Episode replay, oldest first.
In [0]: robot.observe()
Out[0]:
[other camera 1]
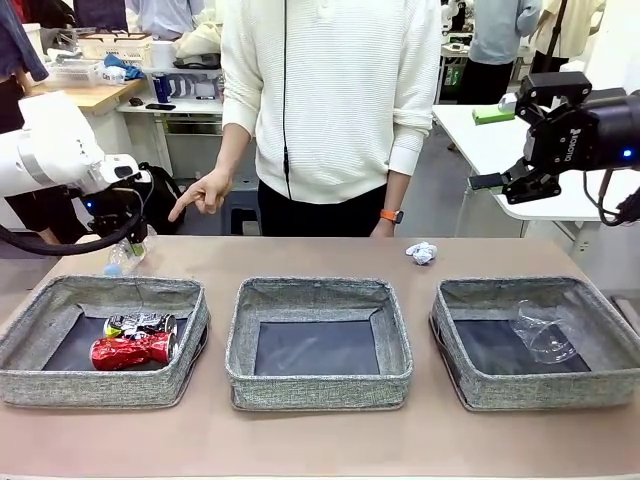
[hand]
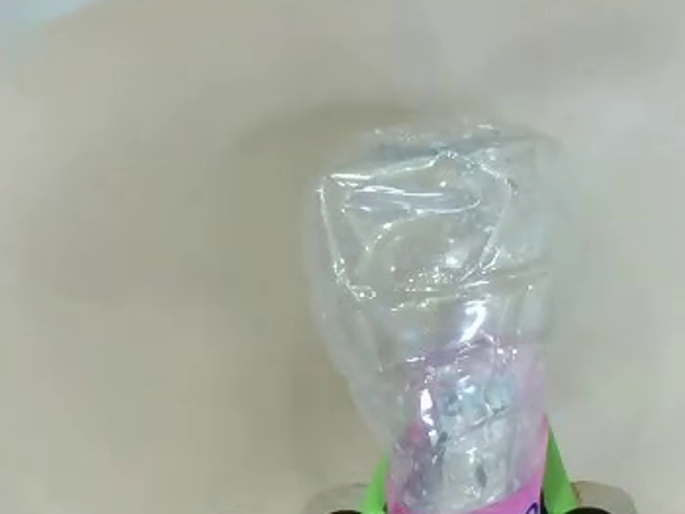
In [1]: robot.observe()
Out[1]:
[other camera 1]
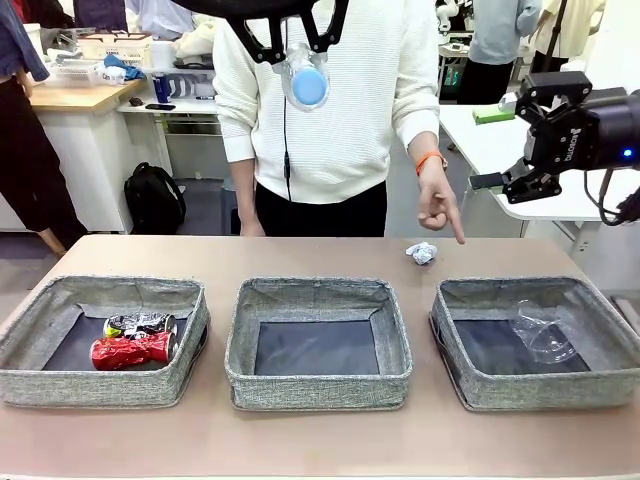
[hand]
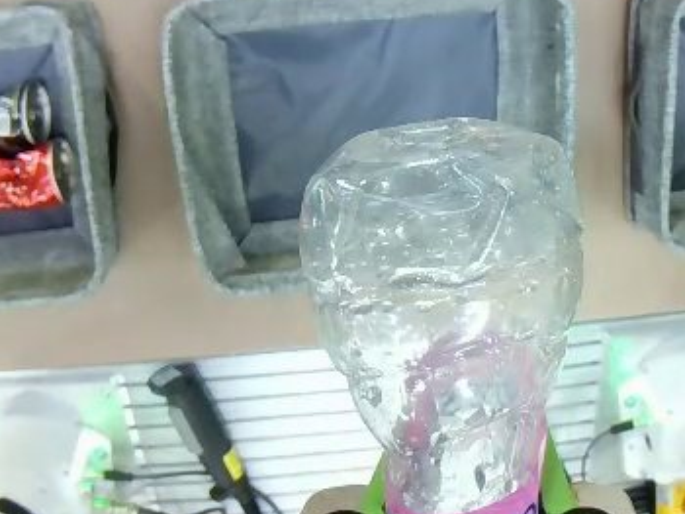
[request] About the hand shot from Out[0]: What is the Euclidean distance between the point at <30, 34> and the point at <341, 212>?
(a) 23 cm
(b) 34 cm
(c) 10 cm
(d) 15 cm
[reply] c
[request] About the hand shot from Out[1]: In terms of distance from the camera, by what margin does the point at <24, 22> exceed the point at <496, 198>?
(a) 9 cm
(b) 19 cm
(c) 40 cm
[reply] c
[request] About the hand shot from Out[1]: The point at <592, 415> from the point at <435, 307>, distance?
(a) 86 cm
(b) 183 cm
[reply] a
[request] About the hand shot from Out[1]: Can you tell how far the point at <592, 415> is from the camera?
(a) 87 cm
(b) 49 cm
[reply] a
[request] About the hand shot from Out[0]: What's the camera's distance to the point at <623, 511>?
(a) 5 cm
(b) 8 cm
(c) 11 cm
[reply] c
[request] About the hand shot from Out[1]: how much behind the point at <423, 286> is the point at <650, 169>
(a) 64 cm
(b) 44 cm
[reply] b
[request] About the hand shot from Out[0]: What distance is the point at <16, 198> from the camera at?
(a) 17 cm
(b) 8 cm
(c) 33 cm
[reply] a
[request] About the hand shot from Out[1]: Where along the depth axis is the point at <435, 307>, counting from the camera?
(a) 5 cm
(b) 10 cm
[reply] b
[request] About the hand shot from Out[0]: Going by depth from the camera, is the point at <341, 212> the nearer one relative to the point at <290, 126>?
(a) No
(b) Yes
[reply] b
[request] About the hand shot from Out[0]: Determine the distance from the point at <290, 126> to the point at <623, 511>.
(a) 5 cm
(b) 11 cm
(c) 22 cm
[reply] b
